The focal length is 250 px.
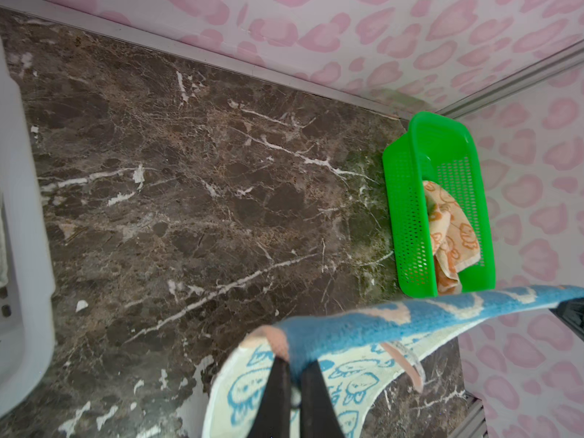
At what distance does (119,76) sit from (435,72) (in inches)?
21.96

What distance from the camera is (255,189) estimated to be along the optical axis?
0.374 m

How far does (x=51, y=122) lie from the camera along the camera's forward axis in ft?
0.848

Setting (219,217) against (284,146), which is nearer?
(219,217)

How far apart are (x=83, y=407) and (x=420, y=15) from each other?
62.6 cm

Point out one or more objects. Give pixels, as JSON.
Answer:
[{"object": "crumpled orange towel", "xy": [448, 234]}, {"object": "teal underside", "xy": [406, 315]}]

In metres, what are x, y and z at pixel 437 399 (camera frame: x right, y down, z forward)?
(0.328, 0.380, 0.554)

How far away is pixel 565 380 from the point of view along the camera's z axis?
52.9 centimetres

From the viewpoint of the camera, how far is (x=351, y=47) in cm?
41.1

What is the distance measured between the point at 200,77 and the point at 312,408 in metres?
0.392

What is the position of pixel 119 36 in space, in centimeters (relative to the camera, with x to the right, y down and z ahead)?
(-21.3, -21.1, 30.4)

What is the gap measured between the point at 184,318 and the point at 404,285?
16.29 inches

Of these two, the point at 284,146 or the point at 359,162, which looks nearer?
the point at 284,146

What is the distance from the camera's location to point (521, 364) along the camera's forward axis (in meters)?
0.588

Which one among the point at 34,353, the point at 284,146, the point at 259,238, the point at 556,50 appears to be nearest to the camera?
the point at 34,353

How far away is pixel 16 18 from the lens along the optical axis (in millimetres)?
253

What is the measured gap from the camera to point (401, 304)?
4.41 inches

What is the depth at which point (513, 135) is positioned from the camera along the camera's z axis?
0.576m
